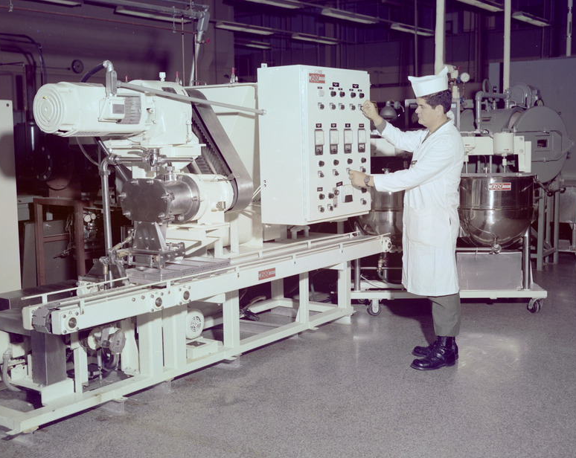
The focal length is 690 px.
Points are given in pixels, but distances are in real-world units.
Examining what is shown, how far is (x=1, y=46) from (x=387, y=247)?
21.8 feet

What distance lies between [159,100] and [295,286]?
210 centimetres

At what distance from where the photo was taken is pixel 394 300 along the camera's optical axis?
509 centimetres

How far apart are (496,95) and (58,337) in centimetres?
466

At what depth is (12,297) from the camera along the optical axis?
131 inches

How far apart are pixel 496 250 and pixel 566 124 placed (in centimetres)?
356

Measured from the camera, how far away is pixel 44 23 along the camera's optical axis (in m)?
9.55

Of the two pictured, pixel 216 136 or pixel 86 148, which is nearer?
pixel 216 136

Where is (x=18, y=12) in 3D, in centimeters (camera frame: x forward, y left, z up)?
(919, 356, 287)

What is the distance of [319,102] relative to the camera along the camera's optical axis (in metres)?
3.61

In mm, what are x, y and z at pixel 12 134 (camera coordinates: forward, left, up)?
(4557, 1806, 617)

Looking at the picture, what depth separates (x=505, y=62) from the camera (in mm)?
6431

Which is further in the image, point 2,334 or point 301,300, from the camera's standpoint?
point 301,300

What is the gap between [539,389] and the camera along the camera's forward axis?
3317mm

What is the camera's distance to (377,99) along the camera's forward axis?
16.7 metres

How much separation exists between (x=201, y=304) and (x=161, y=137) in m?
1.36

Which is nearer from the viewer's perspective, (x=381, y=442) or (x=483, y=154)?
(x=381, y=442)

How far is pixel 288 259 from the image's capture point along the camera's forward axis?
3799 millimetres

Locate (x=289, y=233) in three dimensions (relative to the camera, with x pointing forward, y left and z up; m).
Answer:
(4.77, -0.01, -0.03)

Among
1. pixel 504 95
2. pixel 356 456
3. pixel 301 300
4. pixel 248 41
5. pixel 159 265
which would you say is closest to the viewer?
pixel 356 456

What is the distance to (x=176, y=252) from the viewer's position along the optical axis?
330 centimetres

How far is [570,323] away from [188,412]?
2.65m

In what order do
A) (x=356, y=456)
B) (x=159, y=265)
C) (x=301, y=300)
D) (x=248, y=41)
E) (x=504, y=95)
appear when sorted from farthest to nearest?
(x=248, y=41)
(x=504, y=95)
(x=301, y=300)
(x=159, y=265)
(x=356, y=456)
